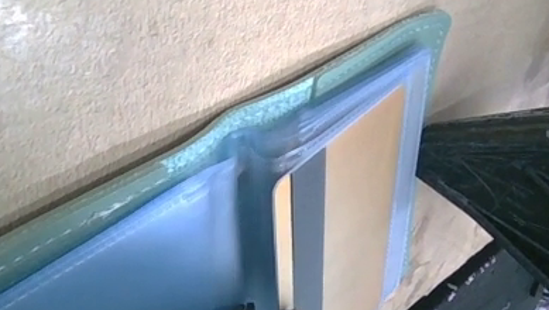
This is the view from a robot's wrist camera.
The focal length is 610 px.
> Tell which is farther away: the spot at 529,130 or the spot at 246,161.
the spot at 529,130
> Answer this for the image: the spot at 328,47 closer to the camera than the spot at 20,250?
no
> Please tell me the depth of the spot at 158,20 as seen from the camera. Write numbers in words.
eleven centimetres
> Distance from the spot at 20,250 to the spot at 529,130? Write numbers in words.
fourteen centimetres
